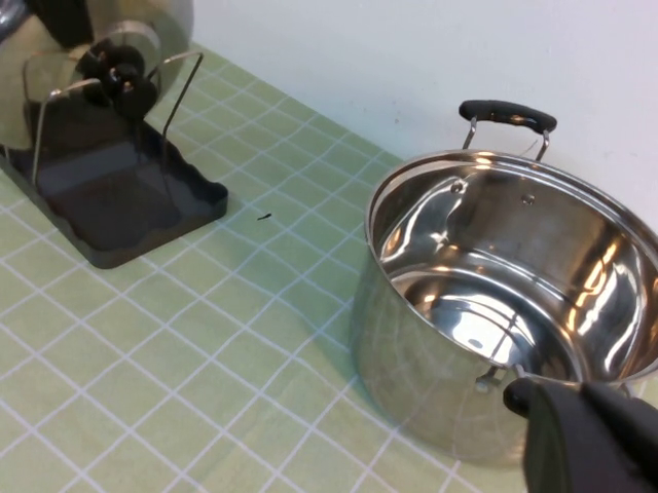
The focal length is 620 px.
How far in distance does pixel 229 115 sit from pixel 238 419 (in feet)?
1.29

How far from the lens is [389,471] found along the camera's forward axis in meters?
0.44

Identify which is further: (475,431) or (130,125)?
(130,125)

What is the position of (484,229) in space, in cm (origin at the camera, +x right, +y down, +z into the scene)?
(14.0, -2.7, 55.5)

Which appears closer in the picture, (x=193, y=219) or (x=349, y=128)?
(x=193, y=219)

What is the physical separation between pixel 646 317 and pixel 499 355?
120 mm

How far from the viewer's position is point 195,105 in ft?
2.37

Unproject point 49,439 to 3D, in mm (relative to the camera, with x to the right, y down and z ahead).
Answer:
(-182, 118, 414)

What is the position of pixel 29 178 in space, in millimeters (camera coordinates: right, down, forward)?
(-276, -76, 583)

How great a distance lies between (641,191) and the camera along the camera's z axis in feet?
1.95

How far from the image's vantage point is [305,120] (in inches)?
29.25

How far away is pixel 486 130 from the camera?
0.65 meters

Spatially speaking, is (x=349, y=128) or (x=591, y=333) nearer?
(x=591, y=333)

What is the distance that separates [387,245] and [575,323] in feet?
0.56

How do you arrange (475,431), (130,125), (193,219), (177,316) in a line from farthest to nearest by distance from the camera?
1. (130,125)
2. (193,219)
3. (177,316)
4. (475,431)

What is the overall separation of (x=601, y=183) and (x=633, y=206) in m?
0.04

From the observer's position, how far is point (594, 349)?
0.50 m

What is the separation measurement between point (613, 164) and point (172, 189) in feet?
1.40

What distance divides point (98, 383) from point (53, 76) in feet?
0.78

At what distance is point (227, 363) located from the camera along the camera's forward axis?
0.48 metres

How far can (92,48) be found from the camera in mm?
483

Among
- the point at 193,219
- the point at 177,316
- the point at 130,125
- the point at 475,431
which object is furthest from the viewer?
the point at 130,125

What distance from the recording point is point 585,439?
9.2cm
